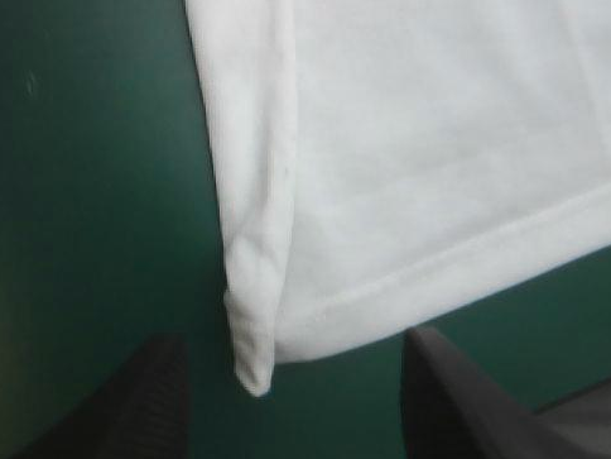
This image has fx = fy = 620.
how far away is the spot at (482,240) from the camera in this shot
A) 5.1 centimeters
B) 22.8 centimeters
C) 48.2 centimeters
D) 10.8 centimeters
B) 22.8 centimeters
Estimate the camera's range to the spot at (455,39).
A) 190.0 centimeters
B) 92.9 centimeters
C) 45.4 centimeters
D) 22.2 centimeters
D) 22.2 centimeters
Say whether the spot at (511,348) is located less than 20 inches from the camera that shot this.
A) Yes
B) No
A) Yes
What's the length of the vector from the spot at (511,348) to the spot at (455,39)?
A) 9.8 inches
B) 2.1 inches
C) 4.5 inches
C) 4.5 inches
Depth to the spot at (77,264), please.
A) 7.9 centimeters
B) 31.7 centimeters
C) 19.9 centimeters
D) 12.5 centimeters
C) 19.9 centimeters
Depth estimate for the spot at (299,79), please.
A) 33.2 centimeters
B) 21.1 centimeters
B) 21.1 centimeters
